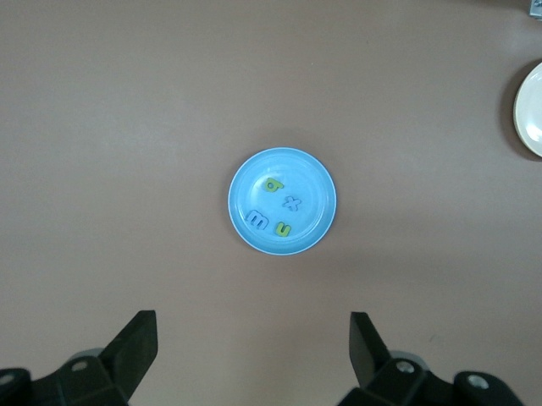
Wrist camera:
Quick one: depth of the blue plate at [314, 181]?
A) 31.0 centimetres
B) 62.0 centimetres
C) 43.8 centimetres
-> B
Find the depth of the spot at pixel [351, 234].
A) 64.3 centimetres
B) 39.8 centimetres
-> A
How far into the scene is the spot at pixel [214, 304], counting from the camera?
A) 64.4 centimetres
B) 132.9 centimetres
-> A
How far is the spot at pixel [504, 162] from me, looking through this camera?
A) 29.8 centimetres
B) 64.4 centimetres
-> B
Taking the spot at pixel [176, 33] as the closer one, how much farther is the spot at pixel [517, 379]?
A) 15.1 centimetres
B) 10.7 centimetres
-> B
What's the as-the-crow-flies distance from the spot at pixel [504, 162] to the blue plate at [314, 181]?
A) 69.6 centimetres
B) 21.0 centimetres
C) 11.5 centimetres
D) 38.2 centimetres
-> D
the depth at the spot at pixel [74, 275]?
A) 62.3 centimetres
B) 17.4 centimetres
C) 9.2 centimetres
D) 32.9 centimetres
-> A
